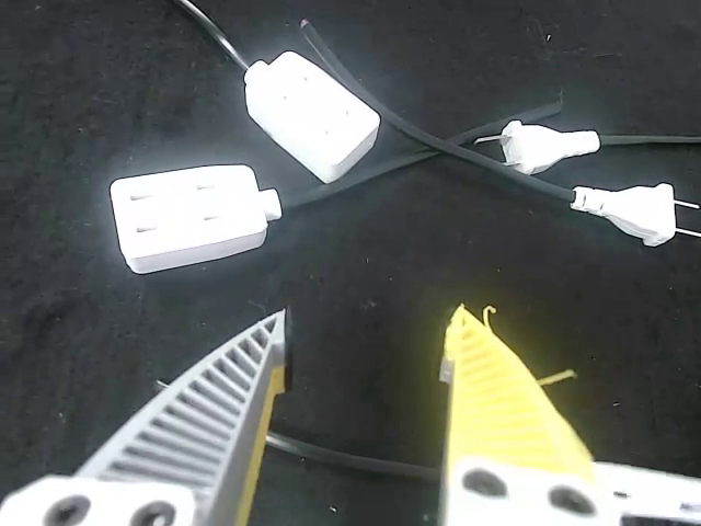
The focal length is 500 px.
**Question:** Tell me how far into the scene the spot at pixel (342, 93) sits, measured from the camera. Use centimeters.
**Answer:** 18.8 cm or so.

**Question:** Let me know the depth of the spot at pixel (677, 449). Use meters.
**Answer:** Estimated at 0.177 m.

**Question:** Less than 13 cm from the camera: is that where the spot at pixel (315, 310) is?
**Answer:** No.

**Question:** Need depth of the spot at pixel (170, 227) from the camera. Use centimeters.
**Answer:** About 16.3 cm.

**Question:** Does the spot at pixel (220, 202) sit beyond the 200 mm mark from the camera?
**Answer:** No.

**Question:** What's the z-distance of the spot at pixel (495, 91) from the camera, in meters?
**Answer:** Roughly 0.219 m from the viewpoint.

